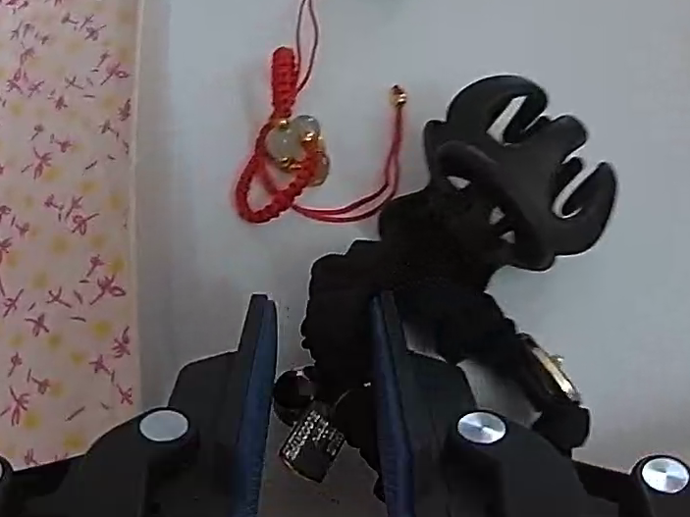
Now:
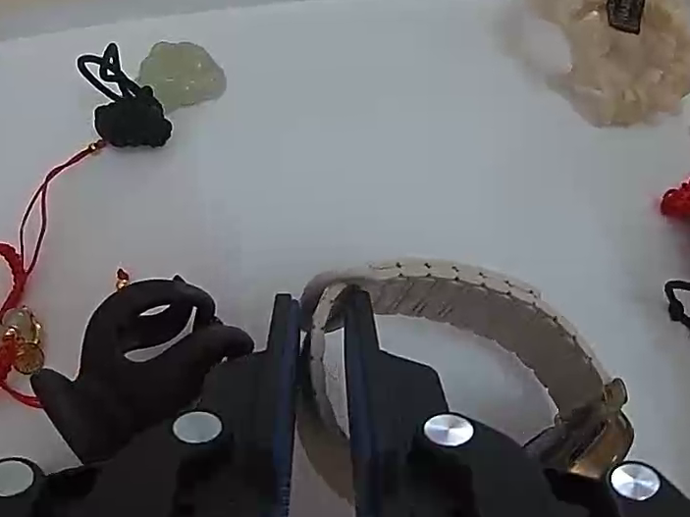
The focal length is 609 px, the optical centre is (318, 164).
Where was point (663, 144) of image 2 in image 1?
out of view
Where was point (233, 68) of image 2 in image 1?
out of view
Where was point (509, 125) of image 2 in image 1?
[674, 8]
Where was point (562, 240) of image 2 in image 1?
out of view
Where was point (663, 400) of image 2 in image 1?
out of view
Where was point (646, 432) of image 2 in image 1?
out of view
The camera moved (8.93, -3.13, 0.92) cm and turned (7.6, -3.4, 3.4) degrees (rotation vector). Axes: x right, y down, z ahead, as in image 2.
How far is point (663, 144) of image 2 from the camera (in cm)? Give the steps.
Match in image 1: out of view, so can't triangulate
Depth ≈ 19.7 cm
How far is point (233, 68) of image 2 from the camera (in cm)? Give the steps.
Match in image 1: out of view, so can't triangulate
Depth ≈ 21.7 cm
